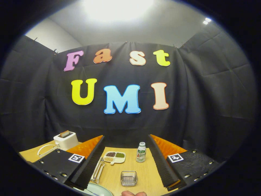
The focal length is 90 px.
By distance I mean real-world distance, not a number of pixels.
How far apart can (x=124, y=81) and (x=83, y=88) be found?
1.376 feet

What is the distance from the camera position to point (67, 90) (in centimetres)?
79.7

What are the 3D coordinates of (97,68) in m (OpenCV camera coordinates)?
(-0.348, -0.364, 0.847)

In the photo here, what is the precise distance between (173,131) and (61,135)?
3.436ft

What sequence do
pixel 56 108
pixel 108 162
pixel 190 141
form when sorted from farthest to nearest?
1. pixel 56 108
2. pixel 190 141
3. pixel 108 162

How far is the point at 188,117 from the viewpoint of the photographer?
2.406 feet

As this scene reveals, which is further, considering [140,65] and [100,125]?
[140,65]

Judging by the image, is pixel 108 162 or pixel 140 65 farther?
pixel 140 65

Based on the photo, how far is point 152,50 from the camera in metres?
0.90

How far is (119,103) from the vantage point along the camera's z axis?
821mm

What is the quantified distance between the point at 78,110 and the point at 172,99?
3.167ft

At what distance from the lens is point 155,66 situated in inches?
34.25

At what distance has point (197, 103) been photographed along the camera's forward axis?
0.67m

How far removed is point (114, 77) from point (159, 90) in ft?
1.53

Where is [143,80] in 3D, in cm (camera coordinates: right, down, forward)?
(12.4, -19.4, 85.0)

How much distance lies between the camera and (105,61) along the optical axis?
0.86 m

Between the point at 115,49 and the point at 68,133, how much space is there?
3.616 feet

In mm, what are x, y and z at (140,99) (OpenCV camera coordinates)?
(91, 16, 832)

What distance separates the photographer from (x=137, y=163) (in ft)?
1.46

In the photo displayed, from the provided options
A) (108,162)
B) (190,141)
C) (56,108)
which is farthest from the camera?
(56,108)

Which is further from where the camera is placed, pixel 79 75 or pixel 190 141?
pixel 79 75

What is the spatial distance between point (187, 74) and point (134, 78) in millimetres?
582

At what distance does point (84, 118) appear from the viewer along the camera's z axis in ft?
2.60
